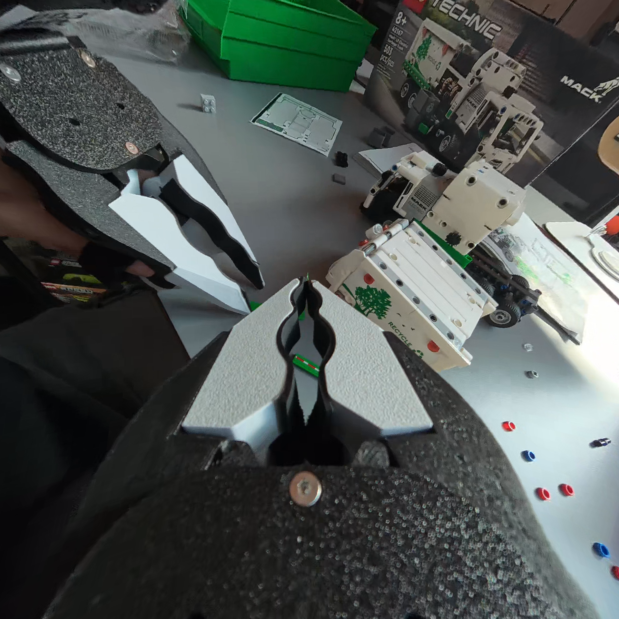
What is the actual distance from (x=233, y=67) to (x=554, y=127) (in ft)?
1.58

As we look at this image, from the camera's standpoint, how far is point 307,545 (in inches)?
1.68

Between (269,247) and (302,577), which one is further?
(269,247)

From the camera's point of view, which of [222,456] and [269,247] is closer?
[222,456]

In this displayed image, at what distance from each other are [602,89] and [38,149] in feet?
1.86

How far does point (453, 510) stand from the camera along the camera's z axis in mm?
47

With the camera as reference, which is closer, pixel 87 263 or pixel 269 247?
pixel 87 263

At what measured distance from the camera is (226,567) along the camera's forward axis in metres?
0.04

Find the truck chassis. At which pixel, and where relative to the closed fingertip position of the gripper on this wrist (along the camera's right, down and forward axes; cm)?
(445, 207), offset (13.0, -8.1, 9.3)

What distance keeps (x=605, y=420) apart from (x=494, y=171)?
10.43 inches

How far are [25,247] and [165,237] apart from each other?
3.988 feet

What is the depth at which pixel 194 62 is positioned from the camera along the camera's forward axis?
1.354 ft

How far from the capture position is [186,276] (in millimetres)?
151

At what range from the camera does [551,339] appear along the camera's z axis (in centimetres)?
29.7

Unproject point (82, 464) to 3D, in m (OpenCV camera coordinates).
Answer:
(-0.161, 0.110, 0.184)

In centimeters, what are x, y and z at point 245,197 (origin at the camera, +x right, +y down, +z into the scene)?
(-6.7, -11.9, 27.5)

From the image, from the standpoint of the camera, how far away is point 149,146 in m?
0.14

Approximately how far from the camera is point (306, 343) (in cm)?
20.3
